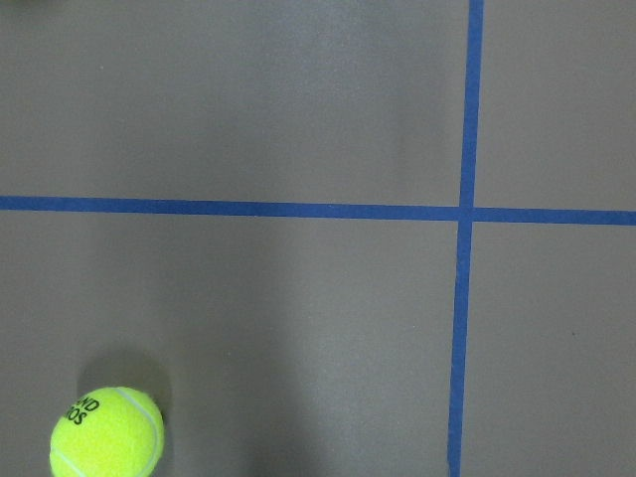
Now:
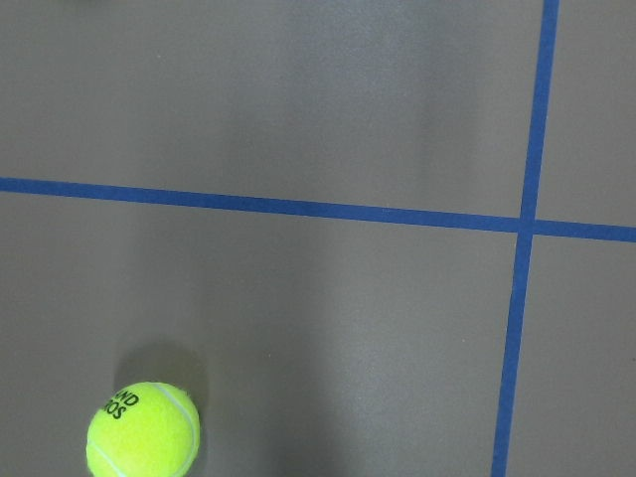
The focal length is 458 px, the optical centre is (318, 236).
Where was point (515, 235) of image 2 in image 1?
[456, 223]
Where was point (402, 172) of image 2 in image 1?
[346, 169]
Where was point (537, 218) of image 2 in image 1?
[475, 205]
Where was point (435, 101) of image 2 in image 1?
[373, 100]
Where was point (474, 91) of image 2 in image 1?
[409, 88]
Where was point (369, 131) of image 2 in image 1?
[312, 131]
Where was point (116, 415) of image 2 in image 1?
[77, 421]
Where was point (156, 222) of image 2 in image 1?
[109, 230]
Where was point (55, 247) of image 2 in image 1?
[9, 261]
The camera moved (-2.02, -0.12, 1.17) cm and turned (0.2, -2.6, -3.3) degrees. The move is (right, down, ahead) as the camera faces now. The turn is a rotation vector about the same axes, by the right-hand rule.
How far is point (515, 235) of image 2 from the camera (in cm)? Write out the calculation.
Match in image 1: (456, 223)
Lens distortion: small
With the camera's turn undone = (456, 223) rotated by (-0.2, 2.6, 3.3) degrees = (479, 233)
Parallax in x = 479 - 515 = -36 px
Pixels from centre = 479 - 318 = 161 px
Depth = (focal length × move right - pixels from centre × move ahead) / parallax = (458 × (-2.02) - 161 × 1.17) / (-36) = (-925.16 - 188.37) / (-36) = -1113.53 / (-36) = 30.9 cm
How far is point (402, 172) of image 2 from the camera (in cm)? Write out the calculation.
Match in image 1: (346, 169)
Lens distortion: small
With the camera's turn undone = (346, 169) rotated by (-0.2, 2.6, 3.3) degrees = (371, 173)
Parallax in x = 371 - 402 = -31 px
Pixels from centre = 371 - 318 = 53 px
Depth = (focal length × move right - pixels from centre × move ahead) / parallax = (458 × (-2.02) - 53 × 1.17) / (-31) = (-925.16 - 62.01) / (-31) = -987.17 / (-31) = 31.8 cm
